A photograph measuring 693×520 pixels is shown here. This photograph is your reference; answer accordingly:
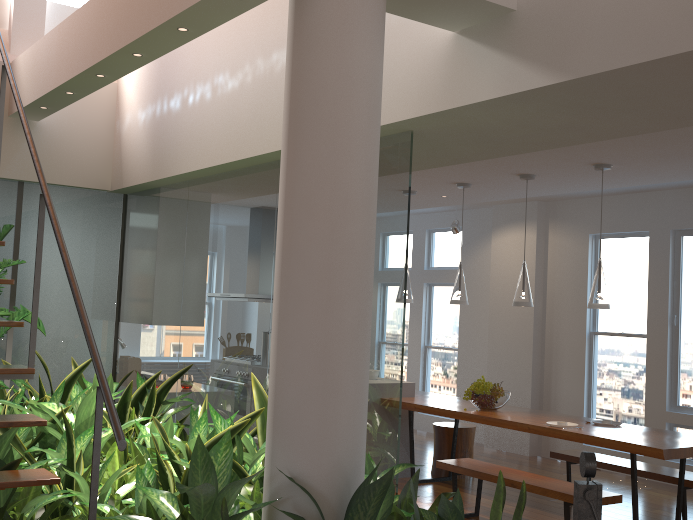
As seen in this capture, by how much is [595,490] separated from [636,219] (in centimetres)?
548

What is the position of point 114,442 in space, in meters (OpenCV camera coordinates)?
(-1.09, 0.86, 4.25)

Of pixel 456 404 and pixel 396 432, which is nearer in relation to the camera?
pixel 396 432

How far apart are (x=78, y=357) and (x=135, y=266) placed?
0.81 m

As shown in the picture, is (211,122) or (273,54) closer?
(273,54)

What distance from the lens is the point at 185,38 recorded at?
4250 millimetres

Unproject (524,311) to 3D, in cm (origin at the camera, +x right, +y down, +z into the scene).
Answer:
(191, 55, 945)

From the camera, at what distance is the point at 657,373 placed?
320 inches

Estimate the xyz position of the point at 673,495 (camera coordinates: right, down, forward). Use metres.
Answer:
(2.79, 2.01, 7.45)

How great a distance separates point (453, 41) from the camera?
351 centimetres

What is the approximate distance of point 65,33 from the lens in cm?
532

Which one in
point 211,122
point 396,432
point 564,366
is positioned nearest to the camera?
point 396,432

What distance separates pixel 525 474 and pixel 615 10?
3933mm

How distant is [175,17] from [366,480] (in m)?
2.28

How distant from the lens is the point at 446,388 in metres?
10.7

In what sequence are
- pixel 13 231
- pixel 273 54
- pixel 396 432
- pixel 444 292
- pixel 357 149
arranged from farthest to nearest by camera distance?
pixel 444 292 → pixel 13 231 → pixel 273 54 → pixel 396 432 → pixel 357 149

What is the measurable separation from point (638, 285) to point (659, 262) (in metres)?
0.41

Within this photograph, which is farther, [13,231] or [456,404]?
[456,404]

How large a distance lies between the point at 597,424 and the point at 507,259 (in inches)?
141

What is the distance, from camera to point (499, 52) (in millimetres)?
3278

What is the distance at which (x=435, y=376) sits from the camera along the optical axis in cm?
1093

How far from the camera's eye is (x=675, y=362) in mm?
8052

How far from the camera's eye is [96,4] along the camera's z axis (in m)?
4.86
